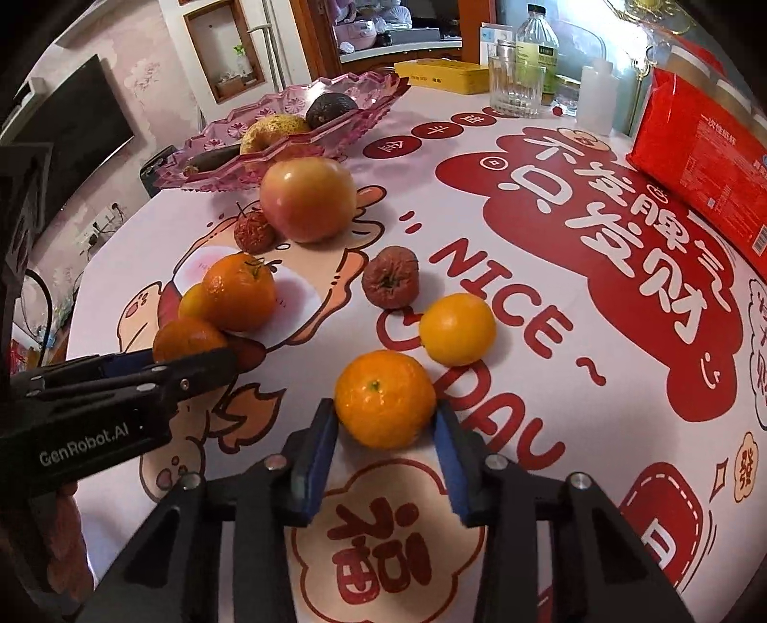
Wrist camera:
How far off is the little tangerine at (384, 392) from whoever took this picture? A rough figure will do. 10 centimetres.
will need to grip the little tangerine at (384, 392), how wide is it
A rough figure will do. 4 centimetres.
